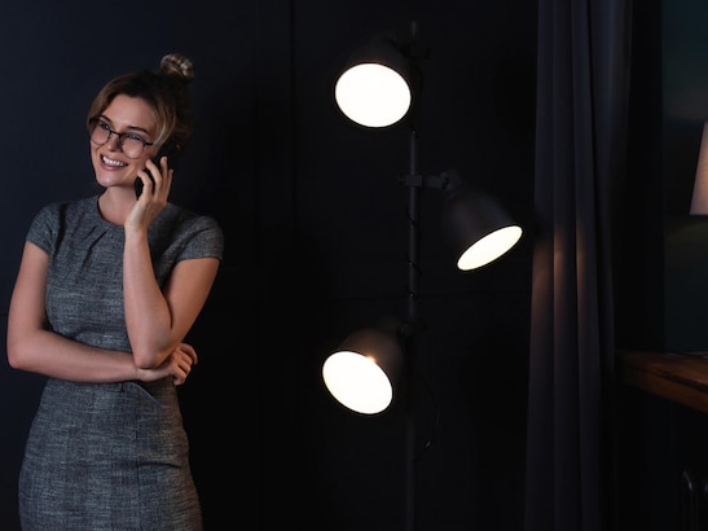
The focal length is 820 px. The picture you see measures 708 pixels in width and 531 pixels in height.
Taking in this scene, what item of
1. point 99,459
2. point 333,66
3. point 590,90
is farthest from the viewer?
point 333,66

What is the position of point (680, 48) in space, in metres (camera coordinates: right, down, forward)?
(0.88, -0.58, 2.23)

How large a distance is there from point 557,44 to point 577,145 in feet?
0.81

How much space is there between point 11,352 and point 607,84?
1.48 metres

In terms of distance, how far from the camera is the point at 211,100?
7.41 ft

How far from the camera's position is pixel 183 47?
2.22 m

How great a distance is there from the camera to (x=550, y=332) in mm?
1992

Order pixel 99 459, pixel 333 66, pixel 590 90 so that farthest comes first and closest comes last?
pixel 333 66, pixel 590 90, pixel 99 459

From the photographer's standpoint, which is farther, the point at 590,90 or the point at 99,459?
the point at 590,90

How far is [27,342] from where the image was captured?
1.69 meters

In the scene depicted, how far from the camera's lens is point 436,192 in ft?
8.17

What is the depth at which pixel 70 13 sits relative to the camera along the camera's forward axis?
2.10 meters

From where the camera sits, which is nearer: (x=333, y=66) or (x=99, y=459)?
(x=99, y=459)

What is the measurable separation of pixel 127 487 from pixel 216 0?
1323 millimetres

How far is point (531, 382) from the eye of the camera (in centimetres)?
200

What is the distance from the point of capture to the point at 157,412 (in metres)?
1.72

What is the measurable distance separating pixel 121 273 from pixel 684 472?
140 cm

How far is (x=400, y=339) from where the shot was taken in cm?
192

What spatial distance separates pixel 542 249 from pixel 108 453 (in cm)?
110

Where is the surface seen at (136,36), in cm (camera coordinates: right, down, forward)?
(-58, -60, 217)

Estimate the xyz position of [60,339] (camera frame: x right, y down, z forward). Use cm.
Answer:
(-61, 15, 169)

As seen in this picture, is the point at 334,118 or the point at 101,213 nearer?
the point at 101,213

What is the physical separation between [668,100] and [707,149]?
0.19m
